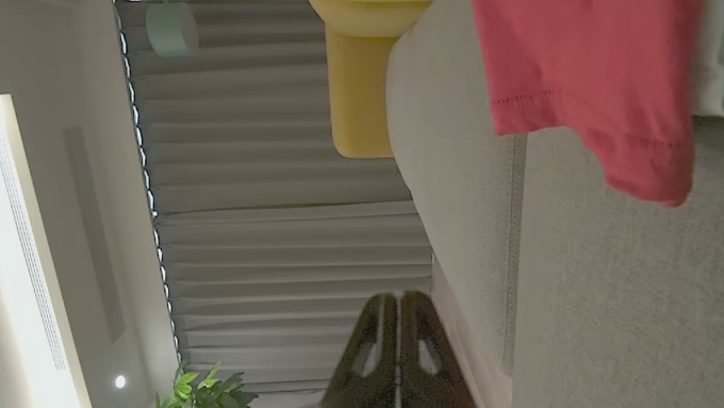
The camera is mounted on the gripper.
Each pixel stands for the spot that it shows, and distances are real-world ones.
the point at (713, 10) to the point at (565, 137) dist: 0.16 meters
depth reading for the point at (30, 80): 3.06 meters
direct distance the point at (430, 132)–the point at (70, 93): 3.17 meters
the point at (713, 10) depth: 0.12 meters
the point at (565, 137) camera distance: 0.29 meters
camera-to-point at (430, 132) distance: 1.00 meters
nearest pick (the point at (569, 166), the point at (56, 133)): The point at (569, 166)
